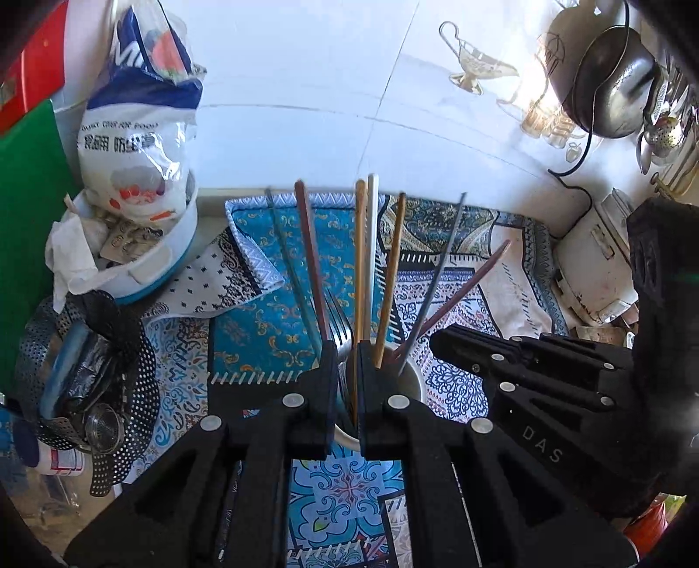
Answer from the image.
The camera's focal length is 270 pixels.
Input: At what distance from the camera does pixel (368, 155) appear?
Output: 33.9 centimeters.
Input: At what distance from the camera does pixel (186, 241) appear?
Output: 25.1 centimeters.
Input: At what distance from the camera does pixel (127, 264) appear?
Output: 18.0 centimeters.
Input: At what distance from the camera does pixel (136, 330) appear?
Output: 19.4 centimeters.
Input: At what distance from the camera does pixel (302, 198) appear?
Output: 13.3 centimeters.
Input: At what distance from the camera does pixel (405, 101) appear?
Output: 27.3 centimeters.
